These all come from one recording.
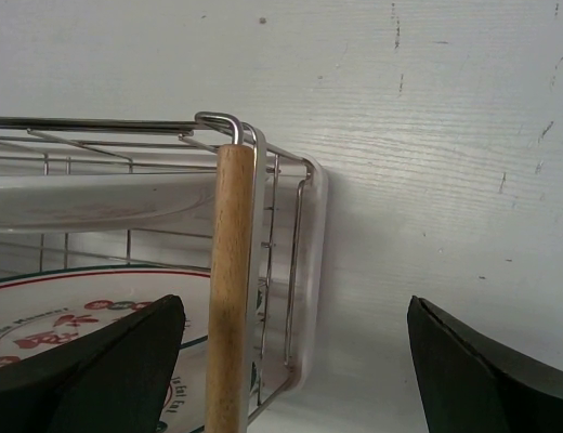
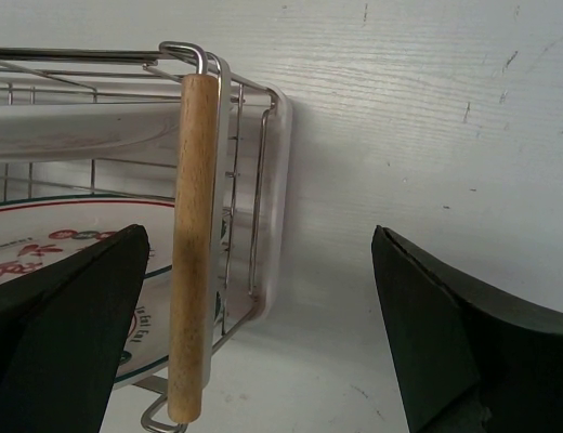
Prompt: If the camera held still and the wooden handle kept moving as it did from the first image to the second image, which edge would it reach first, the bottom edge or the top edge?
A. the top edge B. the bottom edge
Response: A

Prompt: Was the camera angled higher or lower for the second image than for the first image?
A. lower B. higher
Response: A

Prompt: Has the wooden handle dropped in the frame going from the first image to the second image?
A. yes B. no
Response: B

